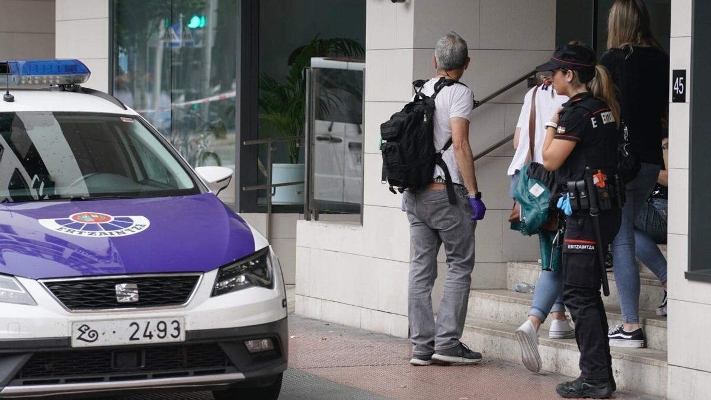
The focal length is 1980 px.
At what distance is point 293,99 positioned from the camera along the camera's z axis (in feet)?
69.0

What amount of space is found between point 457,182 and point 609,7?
5245 millimetres

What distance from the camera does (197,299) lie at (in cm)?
930

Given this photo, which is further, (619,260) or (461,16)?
(461,16)

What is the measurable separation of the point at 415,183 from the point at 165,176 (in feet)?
6.27

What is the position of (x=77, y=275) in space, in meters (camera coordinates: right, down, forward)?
(-1.26, 0.34, 8.98)

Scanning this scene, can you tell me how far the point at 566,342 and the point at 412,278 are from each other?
47.4 inches

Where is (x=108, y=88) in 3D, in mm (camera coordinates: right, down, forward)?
(-2947, -1330, 23706)

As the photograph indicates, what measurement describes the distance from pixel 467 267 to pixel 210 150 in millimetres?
9255

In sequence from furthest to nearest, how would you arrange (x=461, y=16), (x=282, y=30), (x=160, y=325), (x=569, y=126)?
(x=282, y=30), (x=461, y=16), (x=569, y=126), (x=160, y=325)

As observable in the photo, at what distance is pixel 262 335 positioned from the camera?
9555 millimetres

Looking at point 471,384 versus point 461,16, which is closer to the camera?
point 471,384

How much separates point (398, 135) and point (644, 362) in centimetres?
220

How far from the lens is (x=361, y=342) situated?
1505 centimetres

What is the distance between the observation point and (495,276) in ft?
50.1

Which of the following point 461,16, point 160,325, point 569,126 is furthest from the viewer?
point 461,16

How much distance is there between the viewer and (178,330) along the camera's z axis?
915 centimetres

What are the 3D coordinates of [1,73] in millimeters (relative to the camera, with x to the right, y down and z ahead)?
(-2139, -763, 11993)

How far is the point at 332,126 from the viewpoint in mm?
17149

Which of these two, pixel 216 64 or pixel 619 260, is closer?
pixel 619 260

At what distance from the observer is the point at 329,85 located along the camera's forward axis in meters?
17.2

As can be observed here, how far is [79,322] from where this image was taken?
8.85m

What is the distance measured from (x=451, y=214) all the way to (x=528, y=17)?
10.2 ft
